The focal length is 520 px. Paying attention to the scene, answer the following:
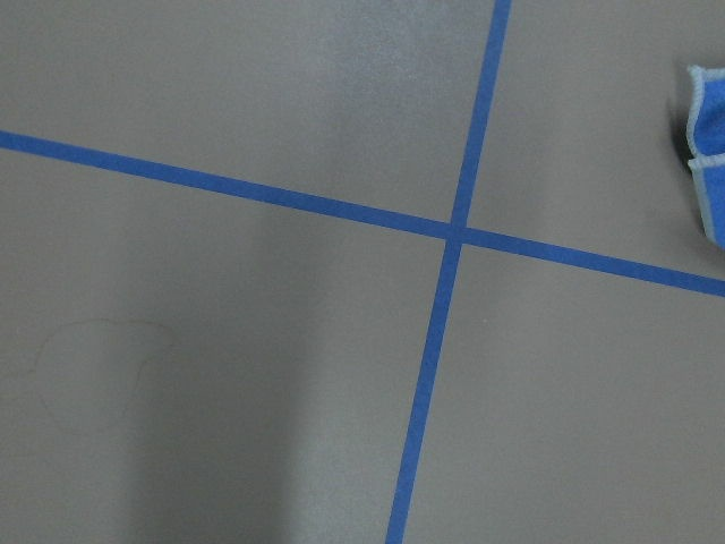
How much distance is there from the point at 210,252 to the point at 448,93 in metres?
0.175

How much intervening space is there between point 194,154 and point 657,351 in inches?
12.15

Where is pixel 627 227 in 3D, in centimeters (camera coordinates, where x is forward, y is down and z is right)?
(32.5, -2.7, 16.3)

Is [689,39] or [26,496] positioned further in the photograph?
[689,39]

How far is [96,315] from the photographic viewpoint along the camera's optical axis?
12.27 inches

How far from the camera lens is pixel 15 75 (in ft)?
1.032

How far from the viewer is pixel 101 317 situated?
1.023ft

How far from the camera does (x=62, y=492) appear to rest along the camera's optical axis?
1.009 feet

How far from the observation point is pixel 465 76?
325 mm

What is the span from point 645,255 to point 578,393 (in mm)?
95

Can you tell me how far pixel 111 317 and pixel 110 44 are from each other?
165mm

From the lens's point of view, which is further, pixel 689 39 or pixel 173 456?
pixel 689 39

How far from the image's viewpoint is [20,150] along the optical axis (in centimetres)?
31.3

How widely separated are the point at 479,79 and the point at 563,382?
19.3 cm

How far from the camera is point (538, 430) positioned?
0.319 metres

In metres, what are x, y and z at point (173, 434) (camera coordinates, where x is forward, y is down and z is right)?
(0.311, 0.098, -0.113)

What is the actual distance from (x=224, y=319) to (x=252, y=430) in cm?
6.8

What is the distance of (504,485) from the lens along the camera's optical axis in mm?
317

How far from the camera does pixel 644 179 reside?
0.327m

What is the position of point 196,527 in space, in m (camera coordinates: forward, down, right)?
(0.310, 0.152, -0.099)
